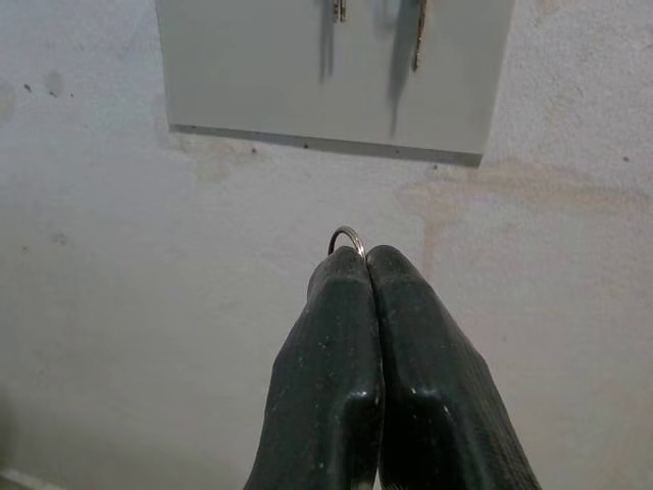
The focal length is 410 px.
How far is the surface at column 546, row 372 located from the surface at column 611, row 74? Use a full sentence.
The surface at column 546, row 372 and the surface at column 611, row 74 are 25.3 centimeters apart.
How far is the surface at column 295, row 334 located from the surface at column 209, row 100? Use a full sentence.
The surface at column 295, row 334 and the surface at column 209, row 100 are 35.5 centimeters apart.
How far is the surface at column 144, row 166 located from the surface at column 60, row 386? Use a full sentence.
The surface at column 144, row 166 and the surface at column 60, row 386 are 43.7 centimeters apart.
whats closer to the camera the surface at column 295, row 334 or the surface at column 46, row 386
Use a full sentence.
Comparing the surface at column 295, row 334 and the surface at column 46, row 386, the smaller distance from the camera belongs to the surface at column 295, row 334.
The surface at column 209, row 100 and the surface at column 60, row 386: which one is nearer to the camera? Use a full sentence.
The nearer to the camera, of the surface at column 209, row 100 and the surface at column 60, row 386, is the surface at column 209, row 100.
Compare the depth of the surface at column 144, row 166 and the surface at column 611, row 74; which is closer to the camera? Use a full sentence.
In the depth comparison of the surface at column 144, row 166 and the surface at column 611, row 74, the closer one is the surface at column 611, row 74.
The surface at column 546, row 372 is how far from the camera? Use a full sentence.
In this image, the depth of the surface at column 546, row 372 is roughly 37.9 centimeters.
